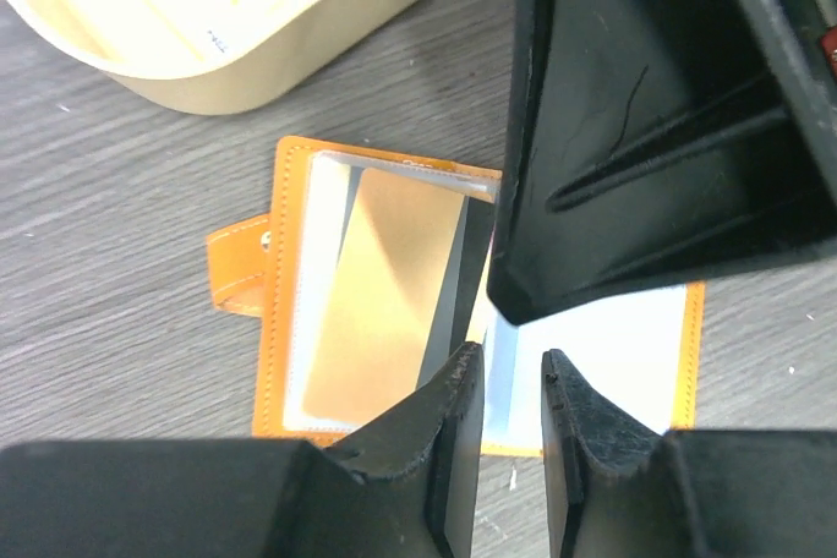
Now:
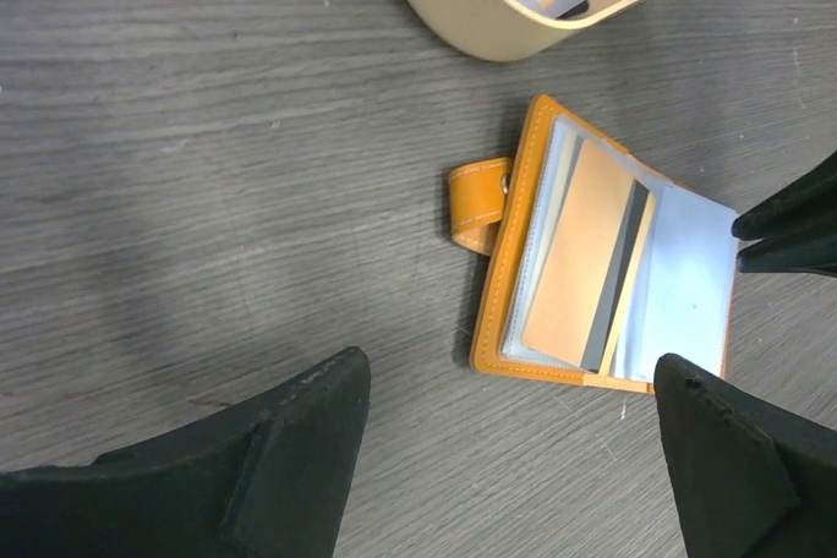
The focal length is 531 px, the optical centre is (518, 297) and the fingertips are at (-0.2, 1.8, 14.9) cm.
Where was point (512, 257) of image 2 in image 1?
[283, 315]
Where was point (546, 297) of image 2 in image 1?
[334, 352]
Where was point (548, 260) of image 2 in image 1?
[330, 310]
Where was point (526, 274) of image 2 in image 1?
[299, 331]
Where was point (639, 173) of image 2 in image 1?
[476, 186]
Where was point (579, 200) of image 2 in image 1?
[371, 235]
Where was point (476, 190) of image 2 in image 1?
[231, 254]
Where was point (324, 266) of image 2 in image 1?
[94, 352]
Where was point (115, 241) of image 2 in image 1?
out of view
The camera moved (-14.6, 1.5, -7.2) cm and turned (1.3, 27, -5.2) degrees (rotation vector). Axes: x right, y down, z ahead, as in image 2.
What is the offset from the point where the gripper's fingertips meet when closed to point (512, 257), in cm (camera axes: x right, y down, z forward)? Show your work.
Same point in image 1: (283, 315)
Lens distortion: small
Corrected for the turn = (283, 315) rotated by (-1.3, -27, 5.2) degrees = (-137, 292)
Disparity in x = -137 - 512 = -649 px
Pixels from centre = -137 - 518 = -655 px
Depth = (focal length * move right - pixels from centre * move ahead) / disparity = (531 * (-14.6) - (-655) * (-7.2)) / (-649) = (-7752.6 - 4716) / (-649) = -12468.6 / (-649) = 19.2 cm
Right of the camera = (x - centre x) * depth / focal length = (512 - 518) * 19.2 / 531 = -0.2 cm
Down from the camera = (y - centre y) * depth / focal length = (257 - 297) * 19.2 / 531 = -1.4 cm
From the fingertips = (right, down, depth) - fingertips = (-0.2, -1.4, 19.2) - (-0.2, 1.8, 14.9) = (0.0, -3.2, 4.3) cm
If I closed now, would that point be between the fingertips? no
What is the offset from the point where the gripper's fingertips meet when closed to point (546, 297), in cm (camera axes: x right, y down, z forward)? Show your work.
Same point in image 1: (334, 352)
Lens distortion: small
Corrected for the turn = (334, 352) rotated by (-1.3, -27, 5.2) degrees = (-42, 349)
Disparity in x = -42 - 546 = -588 px
Pixels from centre = -42 - 518 = -560 px
Depth = (focal length * move right - pixels from centre * move ahead) / disparity = (531 * (-14.6) - (-560) * (-7.2)) / (-588) = (-7752.6 - 4032) / (-588) = -11784.6 / (-588) = 20.0 cm
Right of the camera = (x - centre x) * depth / focal length = (546 - 518) * 20.0 / 531 = 1.1 cm
Down from the camera = (y - centre y) * depth / focal length = (297 - 297) * 20.0 / 531 = 0.0 cm
From the fingertips = (right, down, depth) - fingertips = (1.1, 0.0, 20.0) - (-0.2, 1.8, 14.9) = (1.3, -1.8, 5.1) cm
If I closed now, would that point be between the fingertips? no
